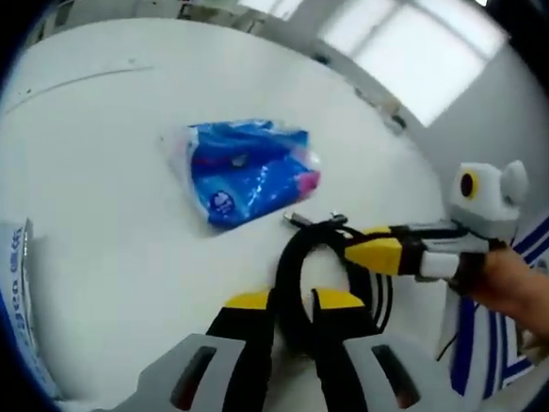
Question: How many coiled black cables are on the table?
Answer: There is one coiled black cable.

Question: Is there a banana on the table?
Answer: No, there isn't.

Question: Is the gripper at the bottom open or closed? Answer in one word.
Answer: Closed

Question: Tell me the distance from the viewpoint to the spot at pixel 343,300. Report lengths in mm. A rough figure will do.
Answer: 87

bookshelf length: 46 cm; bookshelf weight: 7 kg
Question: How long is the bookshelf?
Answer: 46 cm

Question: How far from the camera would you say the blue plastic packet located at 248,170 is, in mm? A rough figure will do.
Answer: 164

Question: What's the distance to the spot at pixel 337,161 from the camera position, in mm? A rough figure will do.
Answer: 281

